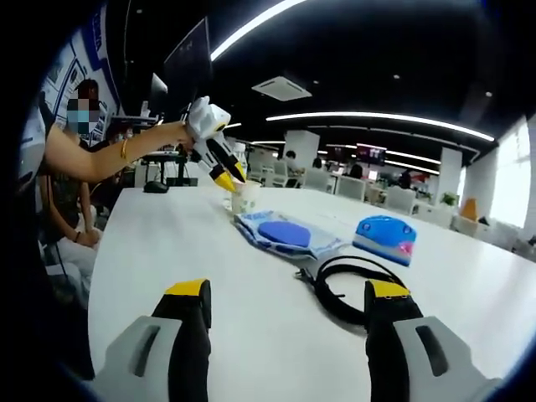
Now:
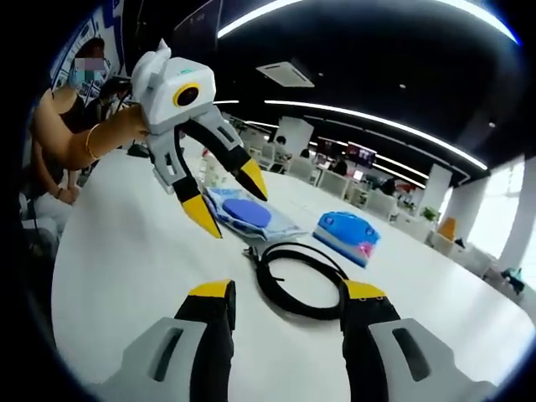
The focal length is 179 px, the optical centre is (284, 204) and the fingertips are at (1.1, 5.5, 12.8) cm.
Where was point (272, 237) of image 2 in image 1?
[321, 255]
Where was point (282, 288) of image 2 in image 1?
[346, 304]
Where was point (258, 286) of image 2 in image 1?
[321, 306]
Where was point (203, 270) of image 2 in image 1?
[255, 295]
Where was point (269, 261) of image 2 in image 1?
[325, 280]
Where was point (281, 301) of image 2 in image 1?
[348, 316]
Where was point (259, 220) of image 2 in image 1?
[300, 240]
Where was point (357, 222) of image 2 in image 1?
[393, 223]
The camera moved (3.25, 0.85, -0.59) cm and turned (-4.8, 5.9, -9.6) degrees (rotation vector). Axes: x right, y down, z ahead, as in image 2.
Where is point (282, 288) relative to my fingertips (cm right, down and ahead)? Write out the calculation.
In image 1: (346, 304)
Lens distortion: too large to triangulate
Depth: about 17.0 cm
Right of the camera: about -0.2 cm
Down from the camera: about 8.7 cm
Offset = (right, down, depth) - fingertips = (-0.2, 8.7, 17.0) - (1.1, 5.5, 12.8) = (-1.3, 3.2, 4.2) cm
Between the fingers? no
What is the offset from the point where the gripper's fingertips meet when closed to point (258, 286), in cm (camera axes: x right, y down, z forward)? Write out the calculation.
In image 1: (321, 306)
Lens distortion: too large to triangulate
Depth: about 18.2 cm
Right of the camera: about -2.8 cm
Down from the camera: about 9.0 cm
Offset = (right, down, depth) - fingertips = (-2.8, 9.0, 18.2) - (1.1, 5.5, 12.8) = (-3.9, 3.5, 5.4) cm
Between the fingers? no
